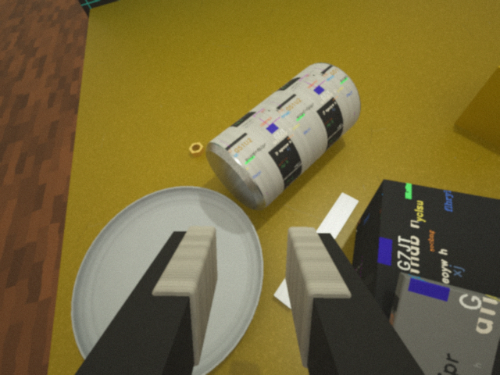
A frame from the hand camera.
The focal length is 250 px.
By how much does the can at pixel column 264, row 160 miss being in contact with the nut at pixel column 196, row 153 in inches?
1.5
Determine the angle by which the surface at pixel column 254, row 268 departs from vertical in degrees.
61
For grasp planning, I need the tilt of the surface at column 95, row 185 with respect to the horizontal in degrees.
0
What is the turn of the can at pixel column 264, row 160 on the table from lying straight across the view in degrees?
43
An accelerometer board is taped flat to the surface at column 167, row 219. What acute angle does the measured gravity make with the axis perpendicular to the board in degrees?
0
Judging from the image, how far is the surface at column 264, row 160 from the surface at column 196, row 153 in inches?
4.2
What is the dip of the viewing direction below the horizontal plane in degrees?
58
